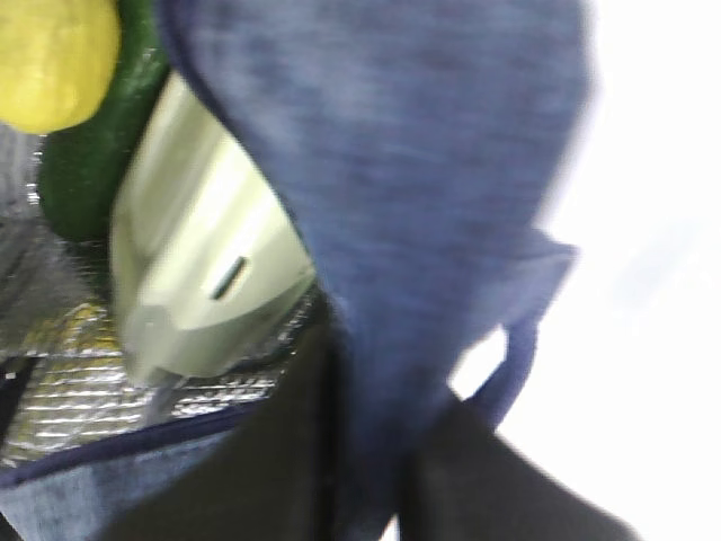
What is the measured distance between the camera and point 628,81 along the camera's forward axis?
18.7cm

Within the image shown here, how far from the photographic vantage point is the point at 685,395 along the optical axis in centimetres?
21.1

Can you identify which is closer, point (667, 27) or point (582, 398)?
point (667, 27)

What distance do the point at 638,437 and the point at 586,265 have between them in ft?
0.246

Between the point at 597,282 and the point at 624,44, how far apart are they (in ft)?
0.280

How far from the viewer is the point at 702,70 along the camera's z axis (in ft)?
0.584

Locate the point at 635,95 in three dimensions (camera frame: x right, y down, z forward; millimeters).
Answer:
(92, -52, 188)

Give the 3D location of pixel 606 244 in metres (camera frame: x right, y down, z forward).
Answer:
(0.091, -0.002, 0.207)

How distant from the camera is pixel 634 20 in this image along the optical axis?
0.182 metres

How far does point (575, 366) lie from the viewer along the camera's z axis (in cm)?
22.7

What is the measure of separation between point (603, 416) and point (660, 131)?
116 millimetres

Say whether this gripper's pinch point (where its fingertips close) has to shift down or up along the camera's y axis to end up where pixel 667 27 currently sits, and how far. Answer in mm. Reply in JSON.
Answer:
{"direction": "up", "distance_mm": 97}

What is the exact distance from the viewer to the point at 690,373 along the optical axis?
8.18 inches

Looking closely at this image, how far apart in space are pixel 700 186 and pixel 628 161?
2.4cm

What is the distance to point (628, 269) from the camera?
0.206m

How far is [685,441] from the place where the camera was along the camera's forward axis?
0.216m

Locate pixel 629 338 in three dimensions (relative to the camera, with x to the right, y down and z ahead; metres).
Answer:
(0.102, 0.034, 0.214)

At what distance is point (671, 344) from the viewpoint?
0.680 feet

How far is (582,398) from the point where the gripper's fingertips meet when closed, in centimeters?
14.7

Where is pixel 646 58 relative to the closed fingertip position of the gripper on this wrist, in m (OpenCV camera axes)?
(0.094, -0.088, 0.062)

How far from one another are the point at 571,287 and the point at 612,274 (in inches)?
0.61

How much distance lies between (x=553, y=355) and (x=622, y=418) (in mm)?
36
